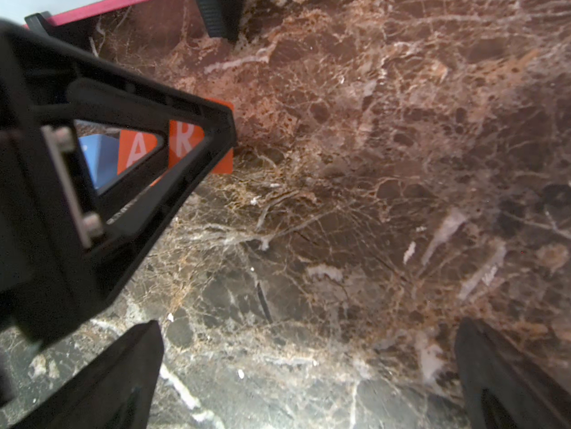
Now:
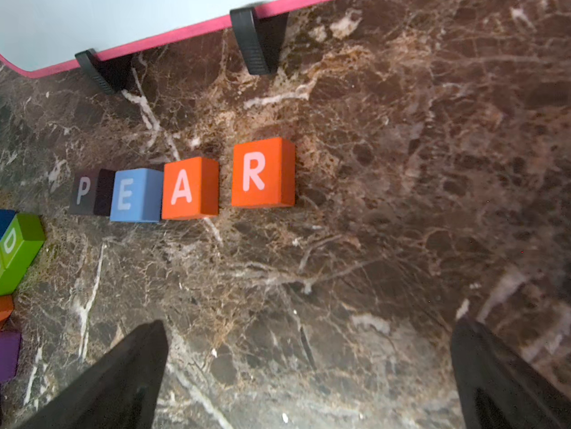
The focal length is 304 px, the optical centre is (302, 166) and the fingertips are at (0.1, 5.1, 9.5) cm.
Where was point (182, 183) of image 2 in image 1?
[138, 146]
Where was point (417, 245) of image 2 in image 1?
[369, 195]
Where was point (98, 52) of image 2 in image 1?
[51, 16]
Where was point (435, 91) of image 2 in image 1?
[387, 50]
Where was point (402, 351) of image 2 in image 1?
[353, 296]
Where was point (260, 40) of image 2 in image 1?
[218, 1]
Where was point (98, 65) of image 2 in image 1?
[51, 30]
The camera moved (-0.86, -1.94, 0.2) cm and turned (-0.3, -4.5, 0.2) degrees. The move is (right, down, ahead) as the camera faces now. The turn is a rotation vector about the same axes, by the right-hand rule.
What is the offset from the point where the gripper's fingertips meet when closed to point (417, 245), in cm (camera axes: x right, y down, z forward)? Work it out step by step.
In image 1: (369, 195)
Lens distortion: small
Corrected for the turn = (369, 195) rotated by (0.3, 4.5, -0.2) degrees = (395, 194)
Parallax in y = 194 - 245 = -51 px
Pixels from centre = 194 - 166 = 28 px
Depth = (focal length * move down - pixels from centre * move ahead) / parallax = (304 * (-1.94) - 28 * 0.2) / (-51) = (-589.76 - 5.6) / (-51) = -595.36 / (-51) = 11.7 cm
Right of the camera = (x - centre x) * depth / focal length = (417 - 302) * 11.7 / 304 = 4.4 cm
Down from the camera = (y - centre y) * depth / focal length = (245 - 166) * 11.7 / 304 = 3.0 cm
From the fingertips = (right, down, depth) - fingertips = (4.4, 3.0, 11.7) - (0.1, 5.1, 9.5) = (4.3, -2.1, 2.2) cm
Between the fingers? no
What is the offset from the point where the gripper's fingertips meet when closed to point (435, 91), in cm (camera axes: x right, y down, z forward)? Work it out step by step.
In image 1: (387, 50)
Lens distortion: small
Corrected for the turn = (387, 50) rotated by (0.3, 4.5, -0.2) degrees = (413, 45)
Parallax in y = 45 - 91 = -46 px
Pixels from centre = 45 - 166 = -121 px
Depth = (focal length * move down - pixels from centre * move ahead) / parallax = (304 * (-1.94) - (-121) * 0.2) / (-46) = (-589.76 - (-24.2)) / (-46) = -565.56 / (-46) = 12.3 cm
Right of the camera: about 5.4 cm
Down from the camera: about -2.8 cm
From the fingertips = (right, down, depth) - fingertips = (5.4, -2.8, 12.3) - (0.1, 5.1, 9.5) = (5.3, -7.9, 2.8) cm
Between the fingers? no
